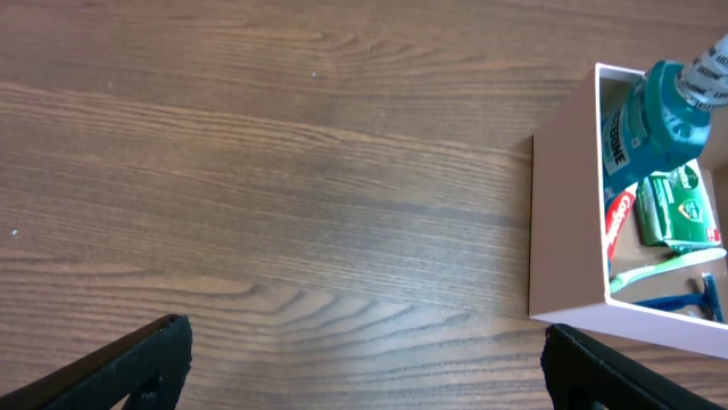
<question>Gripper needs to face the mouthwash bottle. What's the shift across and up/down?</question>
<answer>Right 18.7 cm; up 1.2 cm.</answer>
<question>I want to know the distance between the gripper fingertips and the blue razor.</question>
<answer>37.8 cm.</answer>
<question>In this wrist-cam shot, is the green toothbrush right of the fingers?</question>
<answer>Yes.</answer>
